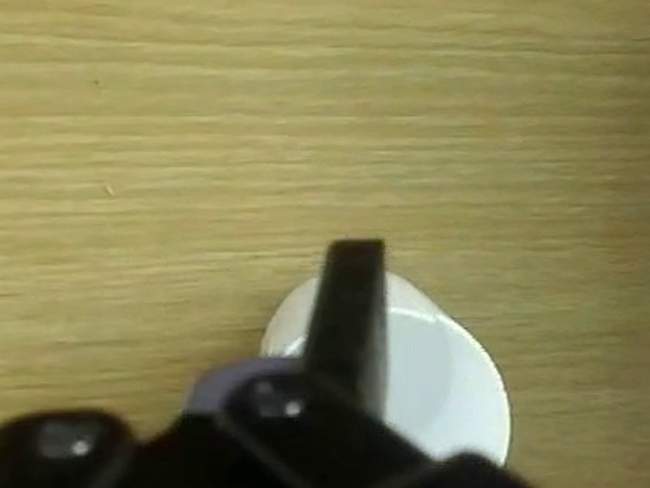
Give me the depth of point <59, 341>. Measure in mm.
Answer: 409 millimetres
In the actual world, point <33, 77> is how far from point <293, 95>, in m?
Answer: 0.082 metres
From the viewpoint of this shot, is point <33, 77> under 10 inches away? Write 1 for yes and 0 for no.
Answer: 0
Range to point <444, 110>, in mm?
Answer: 402 millimetres
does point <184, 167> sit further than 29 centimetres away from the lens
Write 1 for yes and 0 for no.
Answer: 1
